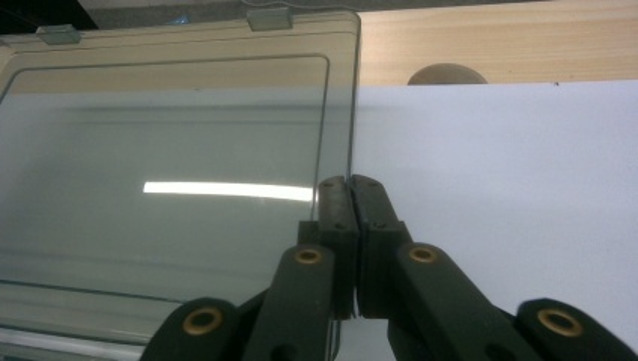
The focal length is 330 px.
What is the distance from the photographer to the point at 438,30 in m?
0.219

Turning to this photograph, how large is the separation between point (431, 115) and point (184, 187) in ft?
0.427

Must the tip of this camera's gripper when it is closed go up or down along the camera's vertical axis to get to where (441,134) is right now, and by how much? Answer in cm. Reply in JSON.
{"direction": "up", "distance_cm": 2.9}

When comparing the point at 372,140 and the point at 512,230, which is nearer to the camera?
the point at 512,230

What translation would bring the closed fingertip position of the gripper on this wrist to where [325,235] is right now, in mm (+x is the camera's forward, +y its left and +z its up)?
(-38, 7, -6)

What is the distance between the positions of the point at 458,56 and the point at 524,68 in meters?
0.039

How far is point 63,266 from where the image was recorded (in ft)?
0.502

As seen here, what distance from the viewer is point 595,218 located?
0.433 feet

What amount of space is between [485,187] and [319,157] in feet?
0.251

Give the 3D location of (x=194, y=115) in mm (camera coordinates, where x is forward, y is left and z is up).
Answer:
(182, 69, 36)

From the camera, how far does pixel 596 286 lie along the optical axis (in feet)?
0.399

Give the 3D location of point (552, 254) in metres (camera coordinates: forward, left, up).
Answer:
(0.129, -0.093, -0.030)

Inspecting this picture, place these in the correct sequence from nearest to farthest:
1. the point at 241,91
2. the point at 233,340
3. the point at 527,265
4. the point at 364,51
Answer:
the point at 233,340 < the point at 527,265 < the point at 241,91 < the point at 364,51

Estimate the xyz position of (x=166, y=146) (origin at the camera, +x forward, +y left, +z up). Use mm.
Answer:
(177, 82, 18)

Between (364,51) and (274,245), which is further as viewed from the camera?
(364,51)

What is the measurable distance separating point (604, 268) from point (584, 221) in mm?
19

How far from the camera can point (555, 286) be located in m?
0.124

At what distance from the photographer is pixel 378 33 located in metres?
0.226

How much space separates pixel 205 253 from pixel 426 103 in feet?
0.428

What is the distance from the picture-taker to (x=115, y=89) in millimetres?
197

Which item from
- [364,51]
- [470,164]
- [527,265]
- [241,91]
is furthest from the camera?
[364,51]

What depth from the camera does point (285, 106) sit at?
0.575ft

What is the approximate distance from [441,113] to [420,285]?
0.126 metres

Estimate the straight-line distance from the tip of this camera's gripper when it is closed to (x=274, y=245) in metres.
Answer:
0.042

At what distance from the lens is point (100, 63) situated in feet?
0.671

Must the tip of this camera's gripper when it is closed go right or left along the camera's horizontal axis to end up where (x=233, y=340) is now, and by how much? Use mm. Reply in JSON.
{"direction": "left", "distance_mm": 23}

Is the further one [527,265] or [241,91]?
[241,91]
